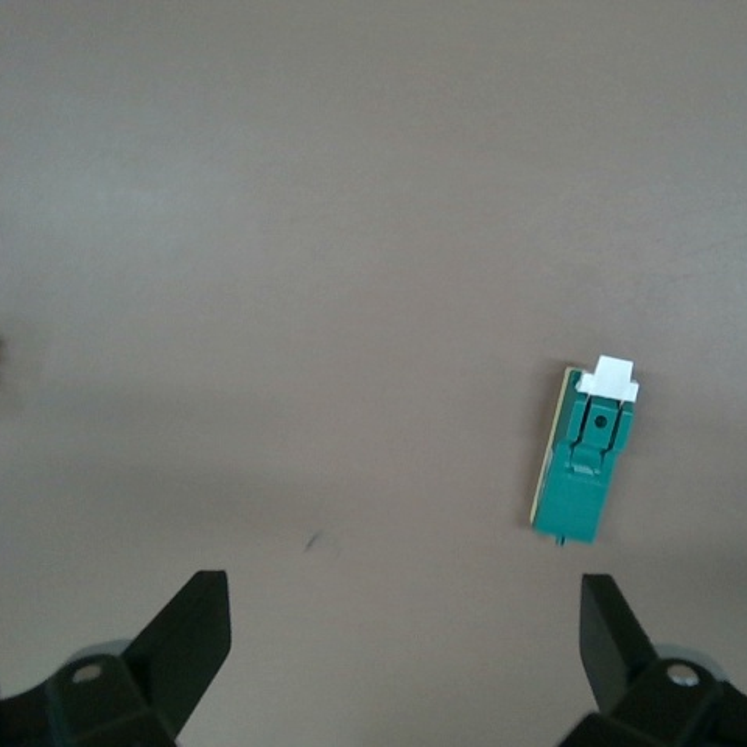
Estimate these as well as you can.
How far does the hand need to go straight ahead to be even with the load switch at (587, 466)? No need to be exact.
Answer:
about 25 centimetres
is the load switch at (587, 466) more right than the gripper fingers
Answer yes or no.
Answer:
yes
